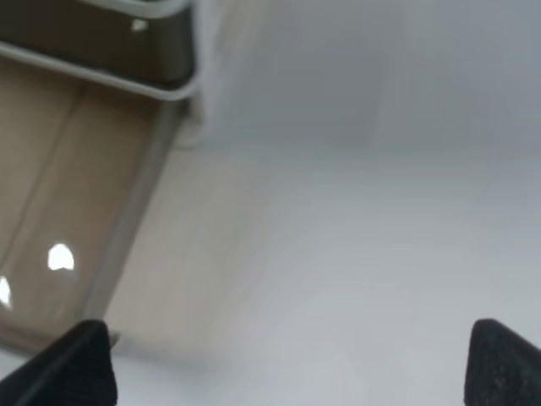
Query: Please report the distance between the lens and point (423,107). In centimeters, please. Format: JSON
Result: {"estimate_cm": 45.1}
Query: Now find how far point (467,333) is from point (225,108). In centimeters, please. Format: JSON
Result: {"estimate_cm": 34.9}
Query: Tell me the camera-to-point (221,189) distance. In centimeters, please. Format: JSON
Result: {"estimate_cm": 41.9}
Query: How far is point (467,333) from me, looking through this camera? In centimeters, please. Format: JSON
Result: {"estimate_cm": 10.7}
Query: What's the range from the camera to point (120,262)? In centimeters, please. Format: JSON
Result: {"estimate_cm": 39.6}
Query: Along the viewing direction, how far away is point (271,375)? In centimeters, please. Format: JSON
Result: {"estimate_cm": 39.8}
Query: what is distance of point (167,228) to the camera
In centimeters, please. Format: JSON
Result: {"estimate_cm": 40.9}
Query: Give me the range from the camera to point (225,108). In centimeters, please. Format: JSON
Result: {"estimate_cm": 43.0}
